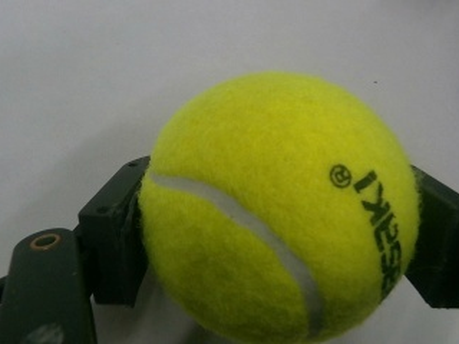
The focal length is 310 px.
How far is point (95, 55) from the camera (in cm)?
12.2
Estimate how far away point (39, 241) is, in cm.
6.7
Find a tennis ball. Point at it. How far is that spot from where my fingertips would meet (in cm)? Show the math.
Where the fingertips would meet: at (260, 177), depth ~ 11.2 cm
Tennis ball: at (280, 195), depth ~ 4.5 cm
Forward = object depth - fingertip depth = 4.5 - 11.2 = -6.7 cm
Right of the fingertips ~ -0.3 cm
Down from the fingertips ~ 0.1 cm
Distance = sqrt(forward**2 + right**2 + down**2) = sqrt((-6.7)**2 + (-0.3)**2 + 0.1**2) = 6.7 cm
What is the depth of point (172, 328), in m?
0.098
